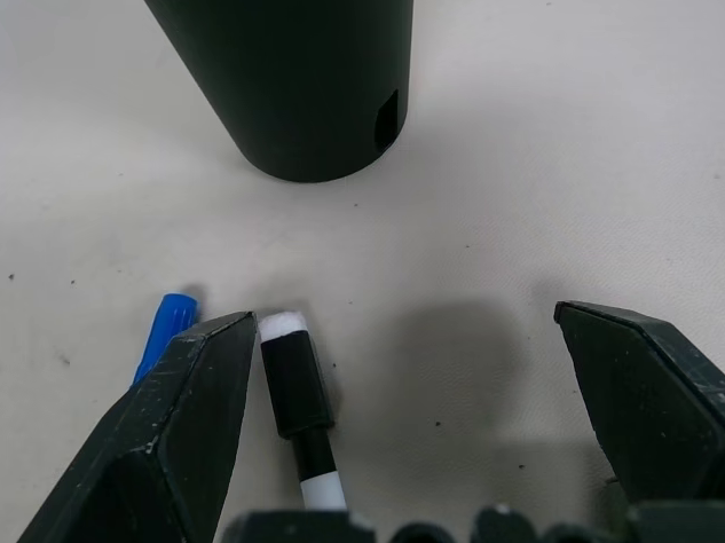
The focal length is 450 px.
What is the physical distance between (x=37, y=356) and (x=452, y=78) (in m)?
0.15

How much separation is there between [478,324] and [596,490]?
44mm

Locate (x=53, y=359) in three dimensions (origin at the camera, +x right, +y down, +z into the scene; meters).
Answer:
(-0.084, 0.024, 0.122)

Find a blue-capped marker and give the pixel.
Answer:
(162,332)

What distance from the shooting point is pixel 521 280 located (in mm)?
120

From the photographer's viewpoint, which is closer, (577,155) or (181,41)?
(181,41)

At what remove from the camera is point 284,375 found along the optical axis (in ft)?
0.34

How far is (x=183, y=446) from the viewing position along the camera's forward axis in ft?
0.21

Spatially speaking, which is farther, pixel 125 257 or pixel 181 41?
pixel 125 257

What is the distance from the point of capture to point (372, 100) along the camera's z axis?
12.0cm

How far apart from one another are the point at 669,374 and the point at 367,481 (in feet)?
0.21

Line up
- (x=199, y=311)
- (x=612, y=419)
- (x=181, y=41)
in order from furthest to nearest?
(x=199, y=311) > (x=181, y=41) > (x=612, y=419)

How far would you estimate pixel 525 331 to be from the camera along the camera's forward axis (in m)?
0.11

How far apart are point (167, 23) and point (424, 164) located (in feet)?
0.25

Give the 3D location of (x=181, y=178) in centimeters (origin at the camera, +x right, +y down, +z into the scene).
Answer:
(-5.8, -3.0, 14.5)

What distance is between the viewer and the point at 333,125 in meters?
0.12

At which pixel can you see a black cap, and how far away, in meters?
(297, 398), 0.102 meters

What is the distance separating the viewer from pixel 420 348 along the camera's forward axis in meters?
0.11

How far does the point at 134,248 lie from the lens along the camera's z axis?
13.5cm
